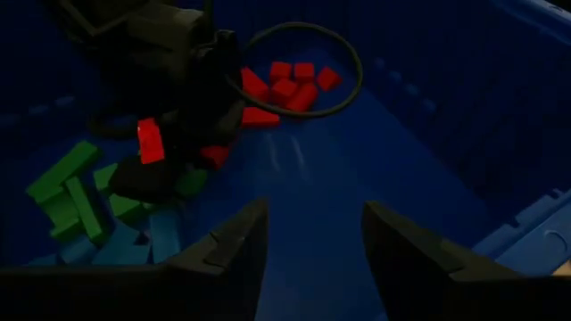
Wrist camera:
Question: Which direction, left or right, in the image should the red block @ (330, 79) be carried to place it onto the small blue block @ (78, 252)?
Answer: left

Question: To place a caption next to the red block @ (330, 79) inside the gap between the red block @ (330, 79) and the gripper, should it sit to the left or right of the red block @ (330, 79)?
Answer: left

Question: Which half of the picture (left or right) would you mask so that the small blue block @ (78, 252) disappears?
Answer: left

